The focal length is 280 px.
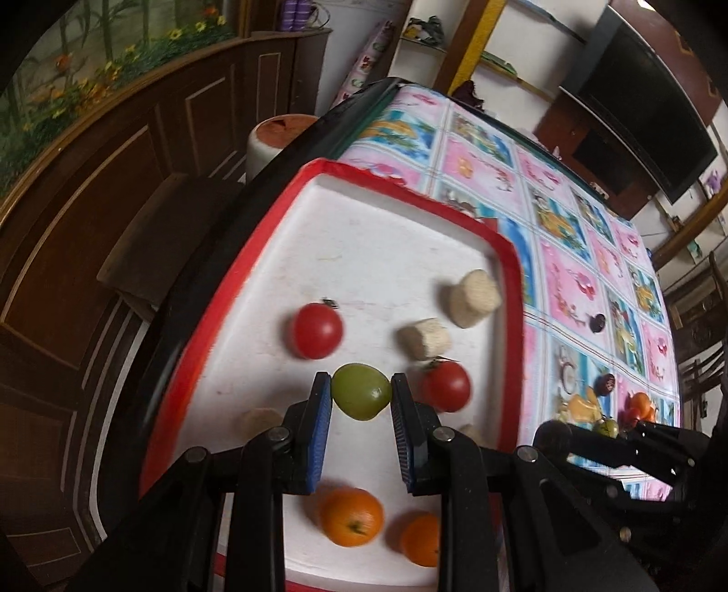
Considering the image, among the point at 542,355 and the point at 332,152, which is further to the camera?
the point at 332,152

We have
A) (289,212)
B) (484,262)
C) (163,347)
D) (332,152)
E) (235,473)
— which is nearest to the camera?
(235,473)

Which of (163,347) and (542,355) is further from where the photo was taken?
(542,355)

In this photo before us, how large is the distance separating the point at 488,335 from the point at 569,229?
0.298 m

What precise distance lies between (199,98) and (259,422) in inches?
42.15

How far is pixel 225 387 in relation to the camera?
5.83 inches

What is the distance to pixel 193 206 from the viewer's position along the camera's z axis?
52.8 centimetres

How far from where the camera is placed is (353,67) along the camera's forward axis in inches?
40.62

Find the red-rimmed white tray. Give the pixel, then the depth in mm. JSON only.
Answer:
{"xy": [364, 237], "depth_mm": 220}

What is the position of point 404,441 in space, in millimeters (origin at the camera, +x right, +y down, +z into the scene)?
(13, 41, 80)

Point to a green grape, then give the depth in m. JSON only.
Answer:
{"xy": [362, 395], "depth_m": 0.111}

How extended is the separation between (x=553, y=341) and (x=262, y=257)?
268mm

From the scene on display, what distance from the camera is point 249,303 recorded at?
0.574ft

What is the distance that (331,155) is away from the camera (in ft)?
0.884

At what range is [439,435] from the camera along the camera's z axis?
7.6cm

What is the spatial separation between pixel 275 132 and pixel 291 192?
2.016 ft

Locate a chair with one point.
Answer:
(710, 367)

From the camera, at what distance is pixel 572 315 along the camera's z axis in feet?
0.824

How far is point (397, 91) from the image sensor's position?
41.2cm

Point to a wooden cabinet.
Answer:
[114, 182]

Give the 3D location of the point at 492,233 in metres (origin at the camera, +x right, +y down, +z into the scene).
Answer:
(0.120, -0.068, 0.229)
